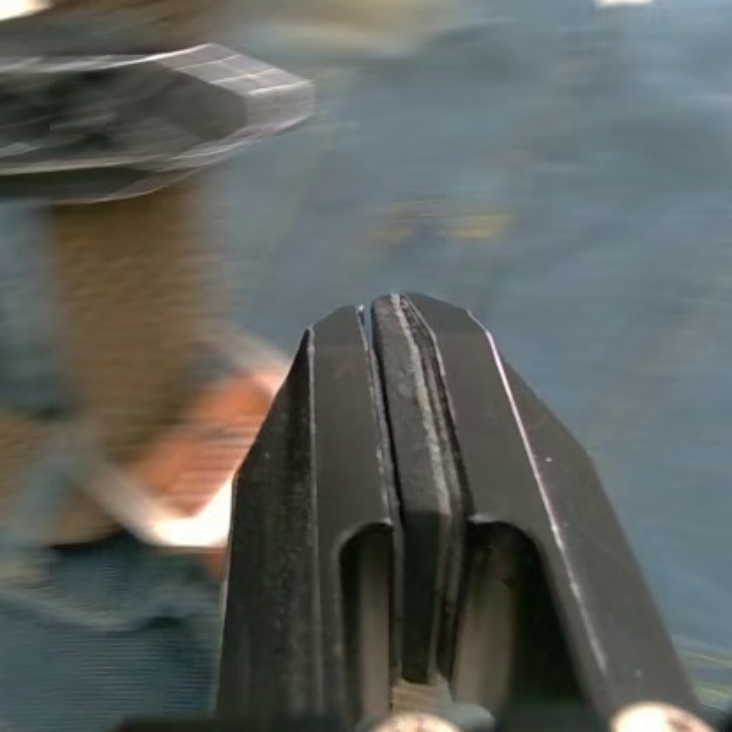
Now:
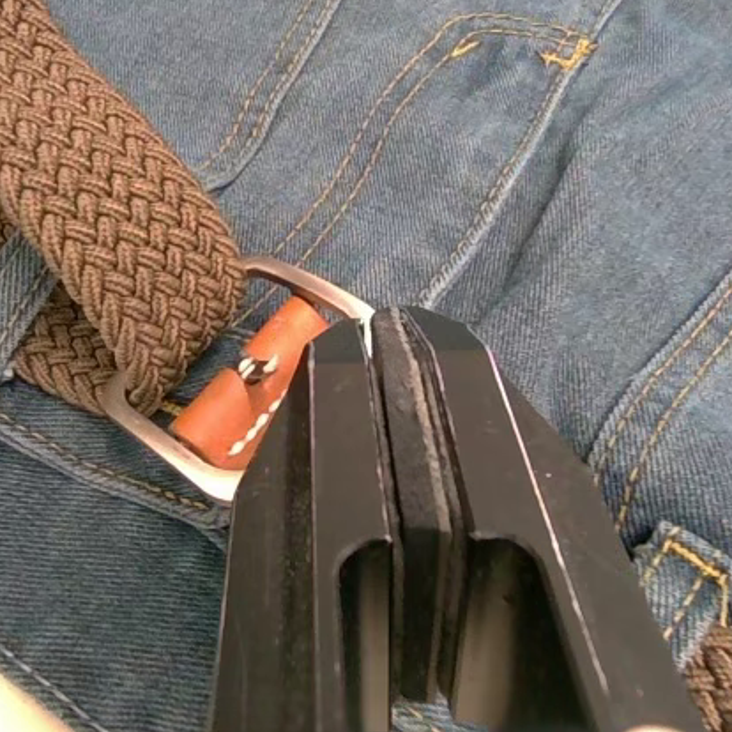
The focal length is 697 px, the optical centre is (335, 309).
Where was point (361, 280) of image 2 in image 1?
hidden
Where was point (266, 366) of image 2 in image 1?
hidden
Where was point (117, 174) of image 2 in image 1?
moved
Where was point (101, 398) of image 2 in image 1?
moved
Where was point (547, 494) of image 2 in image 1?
on the gripper
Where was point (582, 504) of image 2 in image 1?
on the gripper
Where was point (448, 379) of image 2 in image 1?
on the gripper
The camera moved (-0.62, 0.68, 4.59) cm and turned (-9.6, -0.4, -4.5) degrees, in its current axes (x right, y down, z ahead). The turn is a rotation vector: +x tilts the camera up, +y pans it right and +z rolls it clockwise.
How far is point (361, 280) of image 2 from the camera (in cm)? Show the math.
Match in image 1: hidden, so can't triangulate
Depth by eye ~ 15.8 cm
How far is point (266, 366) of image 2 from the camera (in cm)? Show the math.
Match in image 1: hidden, so can't triangulate
Depth by eye ~ 11.0 cm
